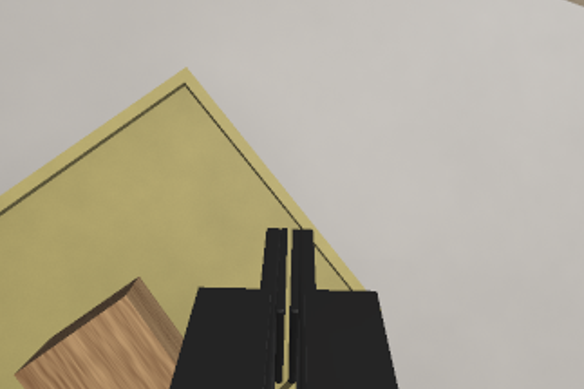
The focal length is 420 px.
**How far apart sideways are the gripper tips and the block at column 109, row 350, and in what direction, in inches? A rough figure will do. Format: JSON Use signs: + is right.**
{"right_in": -3}

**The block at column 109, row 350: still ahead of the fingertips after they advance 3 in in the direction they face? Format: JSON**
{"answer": false}

